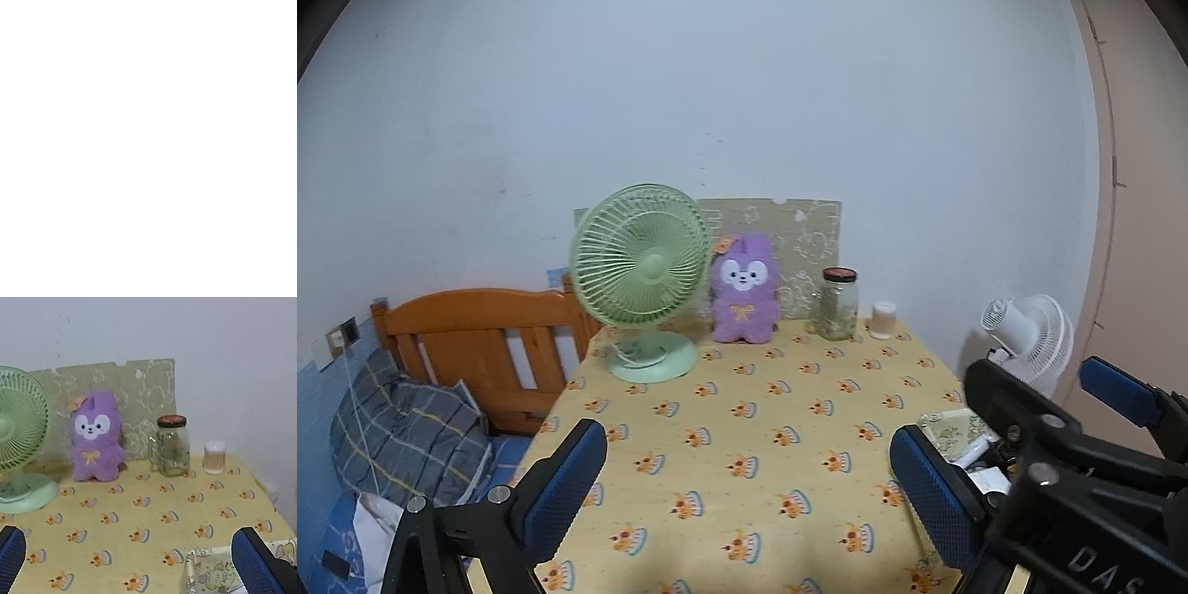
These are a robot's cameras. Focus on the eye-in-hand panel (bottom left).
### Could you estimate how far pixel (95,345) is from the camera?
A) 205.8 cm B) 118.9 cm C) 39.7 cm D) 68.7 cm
D) 68.7 cm

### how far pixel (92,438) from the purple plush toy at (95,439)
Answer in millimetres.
7 mm.

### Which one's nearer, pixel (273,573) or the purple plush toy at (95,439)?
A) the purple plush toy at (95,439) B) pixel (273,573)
B) pixel (273,573)

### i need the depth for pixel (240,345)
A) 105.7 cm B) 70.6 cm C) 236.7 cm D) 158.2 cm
B) 70.6 cm

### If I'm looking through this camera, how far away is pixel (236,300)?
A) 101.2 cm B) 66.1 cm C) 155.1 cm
B) 66.1 cm

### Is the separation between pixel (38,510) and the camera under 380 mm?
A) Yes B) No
B) No

